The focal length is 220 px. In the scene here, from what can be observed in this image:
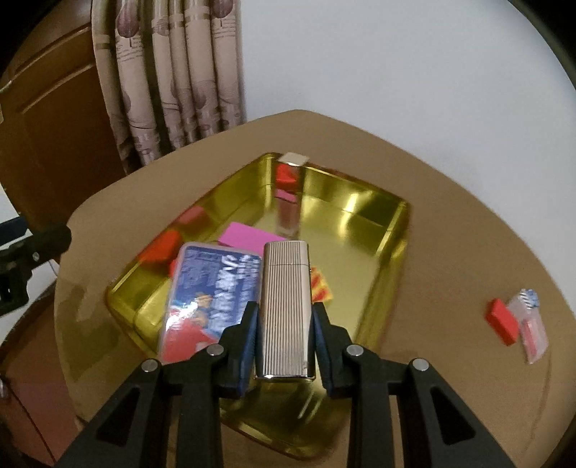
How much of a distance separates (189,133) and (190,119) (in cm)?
5.1

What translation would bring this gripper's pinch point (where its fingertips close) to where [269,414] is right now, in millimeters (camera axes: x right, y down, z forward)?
(-14, 99, 16)

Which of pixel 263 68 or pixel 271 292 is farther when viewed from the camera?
pixel 263 68

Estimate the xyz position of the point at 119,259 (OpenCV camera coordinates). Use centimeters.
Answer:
(-22.2, 1.2, 23.3)

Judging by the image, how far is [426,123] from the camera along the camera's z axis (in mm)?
332

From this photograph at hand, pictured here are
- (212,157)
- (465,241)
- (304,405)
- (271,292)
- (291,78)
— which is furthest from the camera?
(291,78)

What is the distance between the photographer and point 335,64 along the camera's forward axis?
378 millimetres

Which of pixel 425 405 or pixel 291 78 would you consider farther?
pixel 291 78

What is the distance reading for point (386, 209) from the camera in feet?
0.823

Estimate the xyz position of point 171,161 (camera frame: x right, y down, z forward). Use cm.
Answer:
(-23.8, -18.6, 38.7)

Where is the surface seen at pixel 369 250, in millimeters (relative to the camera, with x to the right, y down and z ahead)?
(101, 0, 249)

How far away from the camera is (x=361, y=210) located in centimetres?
27.4

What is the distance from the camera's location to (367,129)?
450 mm

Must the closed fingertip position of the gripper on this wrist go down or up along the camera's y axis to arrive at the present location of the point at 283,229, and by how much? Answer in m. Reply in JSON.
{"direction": "up", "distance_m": 0.062}

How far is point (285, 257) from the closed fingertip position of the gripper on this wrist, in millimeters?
33

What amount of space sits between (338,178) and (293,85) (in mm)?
456

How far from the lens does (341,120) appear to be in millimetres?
483

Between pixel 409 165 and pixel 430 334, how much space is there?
368mm

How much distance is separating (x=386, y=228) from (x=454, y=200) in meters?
0.225

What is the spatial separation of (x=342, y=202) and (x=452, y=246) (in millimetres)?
184

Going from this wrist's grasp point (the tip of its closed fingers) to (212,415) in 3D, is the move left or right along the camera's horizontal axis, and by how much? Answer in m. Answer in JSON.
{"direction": "left", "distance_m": 0.023}

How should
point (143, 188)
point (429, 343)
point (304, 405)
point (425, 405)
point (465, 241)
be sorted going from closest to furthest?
1. point (425, 405)
2. point (304, 405)
3. point (429, 343)
4. point (465, 241)
5. point (143, 188)

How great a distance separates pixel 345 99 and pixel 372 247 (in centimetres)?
41.4

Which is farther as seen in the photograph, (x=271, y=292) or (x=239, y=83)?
(x=239, y=83)

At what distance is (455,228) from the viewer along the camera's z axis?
11.18 inches

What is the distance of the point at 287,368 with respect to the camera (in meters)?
0.094

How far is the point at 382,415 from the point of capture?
46mm
